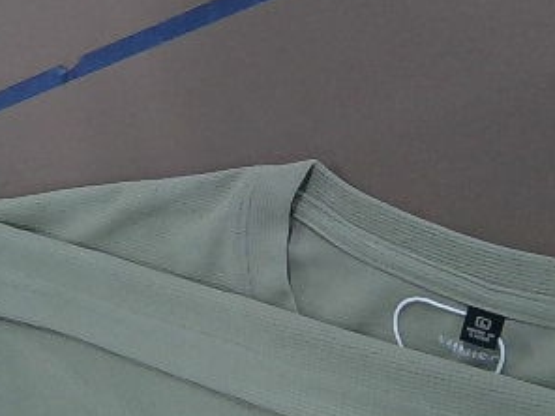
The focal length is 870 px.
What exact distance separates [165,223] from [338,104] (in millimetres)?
95

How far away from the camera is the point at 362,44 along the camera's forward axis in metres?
0.368

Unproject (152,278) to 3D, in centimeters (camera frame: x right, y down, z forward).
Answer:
(-5.6, 3.2, 39.0)

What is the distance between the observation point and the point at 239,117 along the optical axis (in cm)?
38.6

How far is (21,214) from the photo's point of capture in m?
0.418

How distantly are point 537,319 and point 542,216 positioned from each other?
4.0 cm

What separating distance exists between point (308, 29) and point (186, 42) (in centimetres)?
5.9

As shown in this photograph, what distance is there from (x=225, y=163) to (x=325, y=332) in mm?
87

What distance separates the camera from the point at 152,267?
1.293 ft

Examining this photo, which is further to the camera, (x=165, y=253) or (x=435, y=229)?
(x=165, y=253)

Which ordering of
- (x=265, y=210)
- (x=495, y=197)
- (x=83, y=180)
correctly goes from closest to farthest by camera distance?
1. (x=495, y=197)
2. (x=265, y=210)
3. (x=83, y=180)

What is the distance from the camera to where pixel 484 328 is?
1.128 ft

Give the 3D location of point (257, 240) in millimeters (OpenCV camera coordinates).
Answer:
(-9, 14, 379)

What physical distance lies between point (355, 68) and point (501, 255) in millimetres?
99

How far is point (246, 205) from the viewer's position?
0.382 metres

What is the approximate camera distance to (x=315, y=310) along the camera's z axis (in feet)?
1.208

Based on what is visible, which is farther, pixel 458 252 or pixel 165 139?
pixel 165 139

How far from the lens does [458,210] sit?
0.351m

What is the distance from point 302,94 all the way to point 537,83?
9.7 centimetres

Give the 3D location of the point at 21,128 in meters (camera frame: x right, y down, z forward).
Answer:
(-0.126, -0.039, 0.425)

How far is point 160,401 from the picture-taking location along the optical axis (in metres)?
0.387

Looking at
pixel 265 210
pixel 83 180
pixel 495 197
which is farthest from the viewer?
pixel 83 180

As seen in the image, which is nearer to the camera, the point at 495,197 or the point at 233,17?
the point at 495,197
